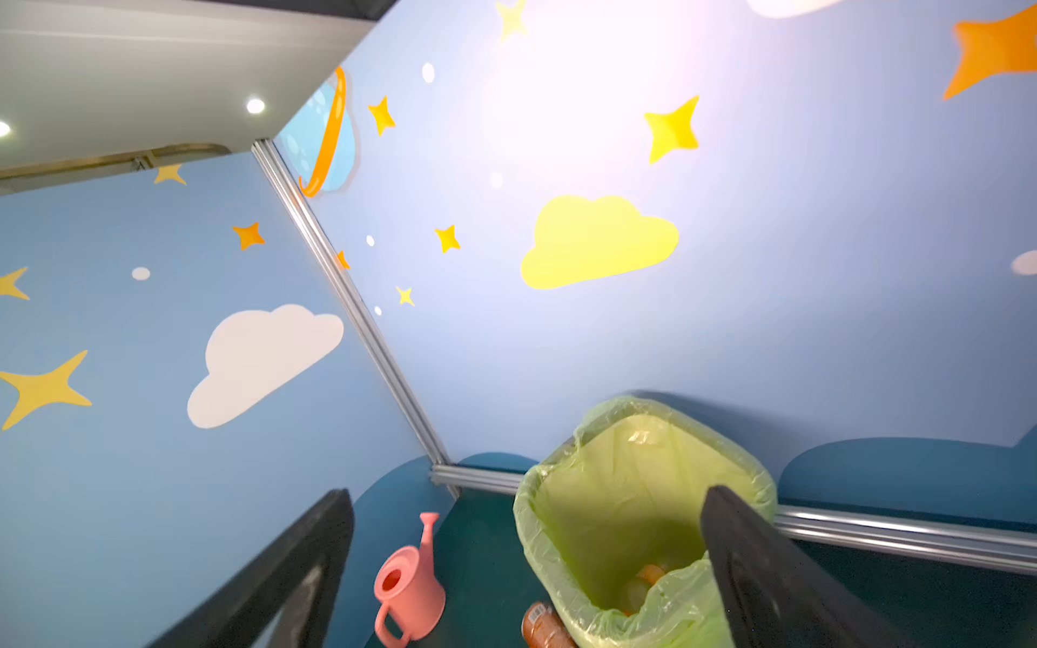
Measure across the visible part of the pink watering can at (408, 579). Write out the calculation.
Physical size ≈ 11.6 cm
Opposite edges: (375, 580), (436, 579)
Size in pixels = √((436 - 375)² + (580 - 579)²) = 61 px
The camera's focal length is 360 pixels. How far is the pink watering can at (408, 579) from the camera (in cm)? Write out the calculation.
Distance from the camera = focal length · physical size / size in pixels = 360 · 11.6 / 61 = 68.5 cm
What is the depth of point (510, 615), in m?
0.662
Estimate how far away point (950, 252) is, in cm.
36.1
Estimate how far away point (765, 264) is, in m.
0.439
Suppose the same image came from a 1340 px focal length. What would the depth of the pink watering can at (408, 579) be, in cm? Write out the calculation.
Distance from the camera = focal length · physical size / size in pixels = 1340 · 11.6 / 61 = 254.8 cm
